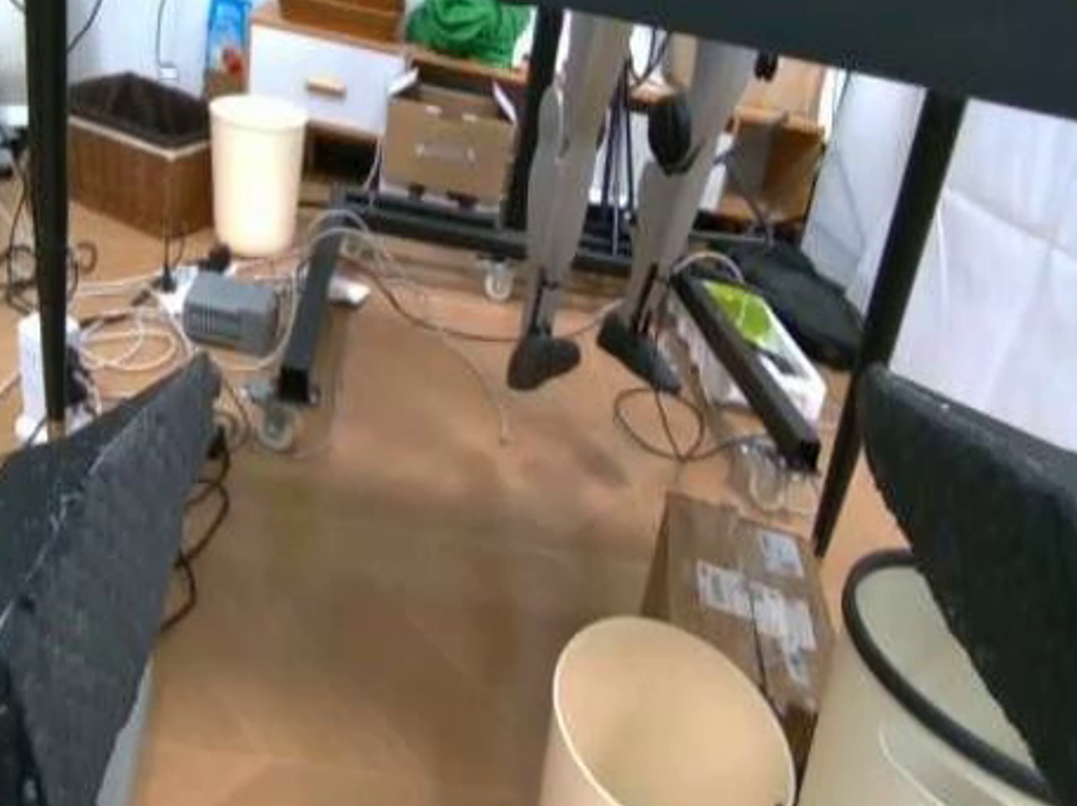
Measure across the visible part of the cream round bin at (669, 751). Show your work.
True span ≈ 23.0 cm
Endpoints: (547, 751), (788, 751)
Apparent span = 788 − 547 = 241 px
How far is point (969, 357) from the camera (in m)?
1.733
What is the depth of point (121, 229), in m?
1.961
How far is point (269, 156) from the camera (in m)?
1.876
